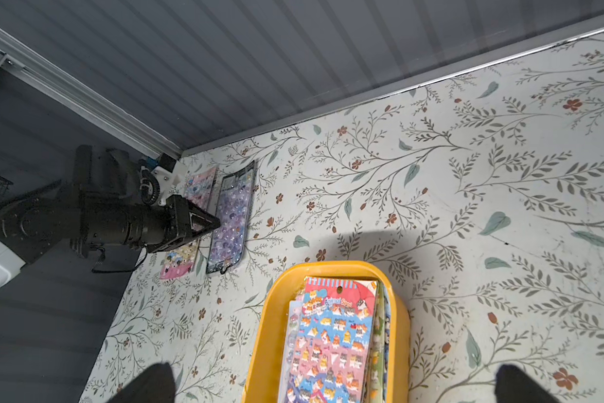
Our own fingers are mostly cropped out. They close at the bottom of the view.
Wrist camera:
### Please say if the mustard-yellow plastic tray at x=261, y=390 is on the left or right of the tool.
left

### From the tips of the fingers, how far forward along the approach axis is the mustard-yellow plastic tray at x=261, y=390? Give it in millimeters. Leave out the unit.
160

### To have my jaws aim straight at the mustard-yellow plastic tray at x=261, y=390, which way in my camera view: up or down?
down

